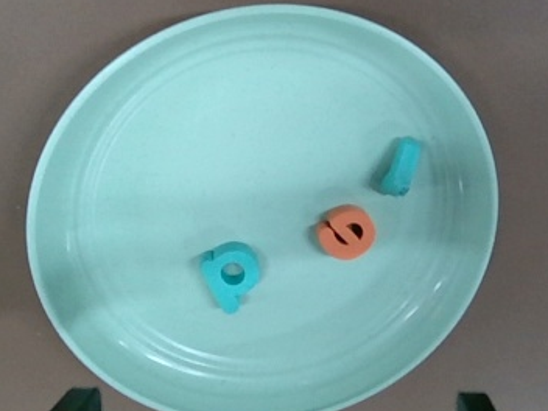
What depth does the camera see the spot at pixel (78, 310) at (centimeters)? Close to 26.7 cm.
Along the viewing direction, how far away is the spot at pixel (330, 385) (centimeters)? Looks like 30.3 cm.
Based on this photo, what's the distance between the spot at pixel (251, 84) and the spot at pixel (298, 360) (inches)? 5.6 in or so.
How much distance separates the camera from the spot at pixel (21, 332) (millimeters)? Maybe 290 mm.
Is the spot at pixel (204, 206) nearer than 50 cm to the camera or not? Yes.
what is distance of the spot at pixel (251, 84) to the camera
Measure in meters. 0.248 m from the camera.
